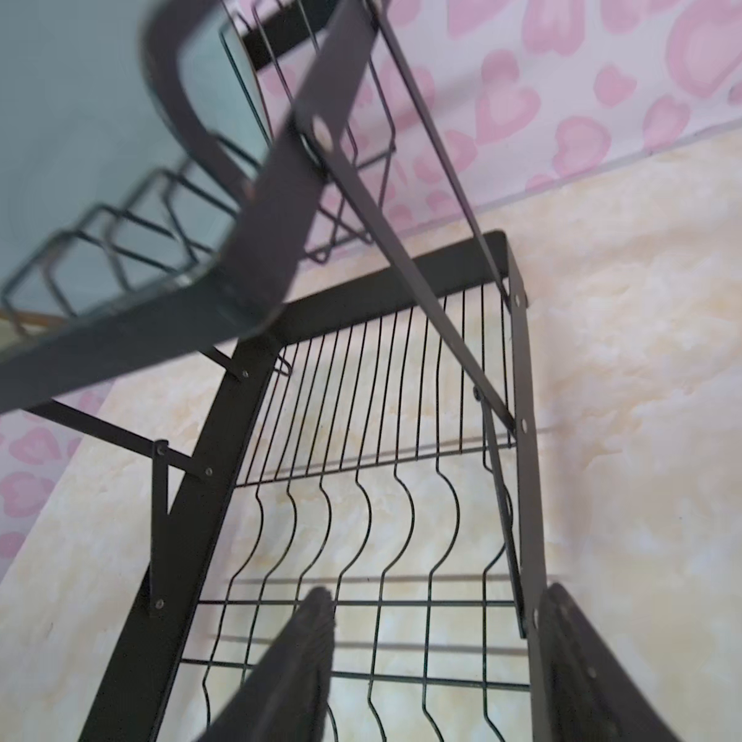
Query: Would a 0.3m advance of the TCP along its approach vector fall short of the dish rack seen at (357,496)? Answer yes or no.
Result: No
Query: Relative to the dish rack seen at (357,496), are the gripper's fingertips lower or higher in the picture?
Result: In the picture, the gripper's fingertips appear lower than the dish rack seen at (357,496).
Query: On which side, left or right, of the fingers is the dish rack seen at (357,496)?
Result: Hmm, left.
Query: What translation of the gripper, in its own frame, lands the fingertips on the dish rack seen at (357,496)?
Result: Move the gripper 0.057m to the left, 0.153m down and 0.204m forward.
